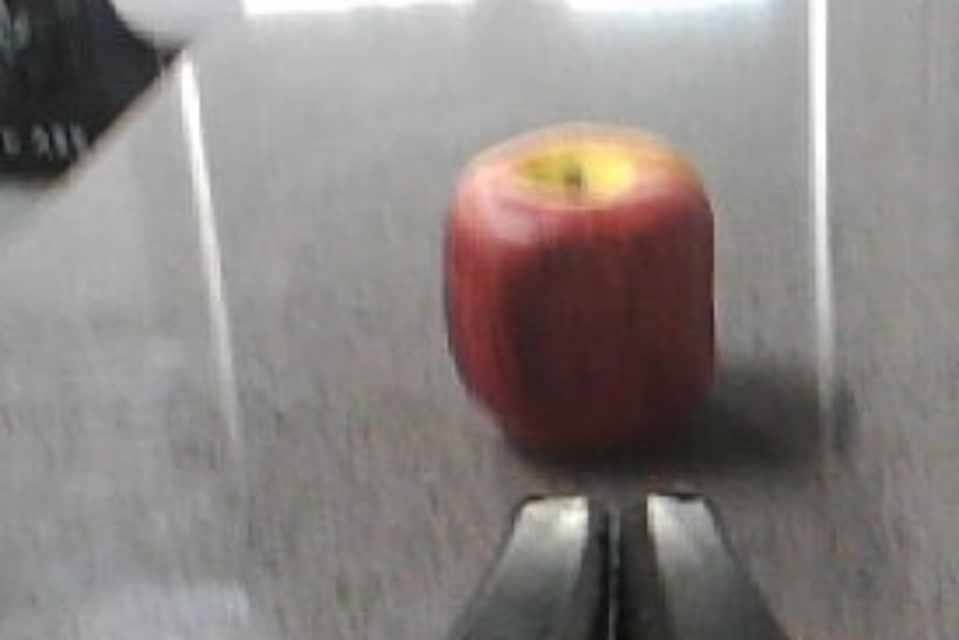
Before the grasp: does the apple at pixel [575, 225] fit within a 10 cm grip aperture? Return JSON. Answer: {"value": true}
